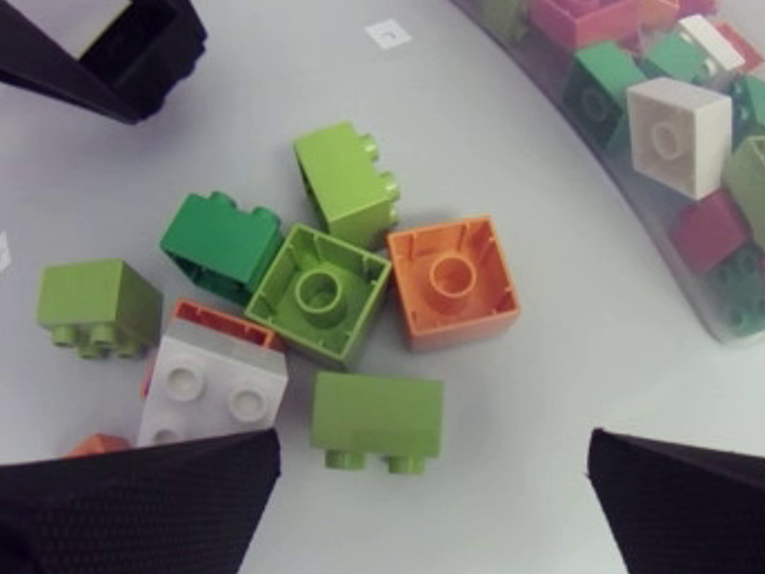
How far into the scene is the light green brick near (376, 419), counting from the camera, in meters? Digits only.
0.12
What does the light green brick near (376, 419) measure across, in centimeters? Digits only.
2
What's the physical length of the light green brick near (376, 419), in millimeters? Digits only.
32
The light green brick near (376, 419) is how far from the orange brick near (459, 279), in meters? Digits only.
0.05
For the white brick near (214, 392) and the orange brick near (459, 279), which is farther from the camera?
orange brick
